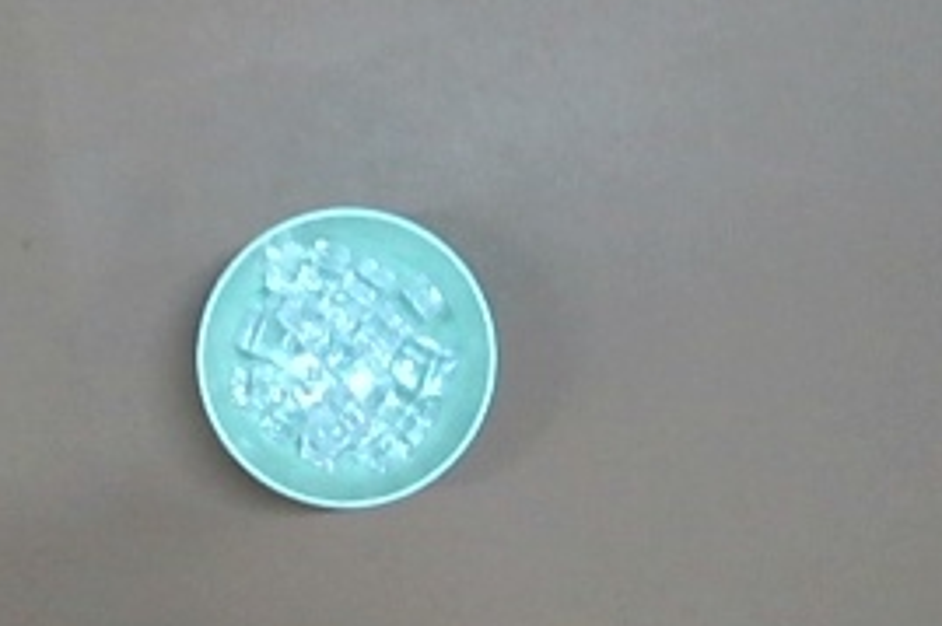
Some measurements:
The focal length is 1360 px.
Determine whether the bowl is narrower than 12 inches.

yes

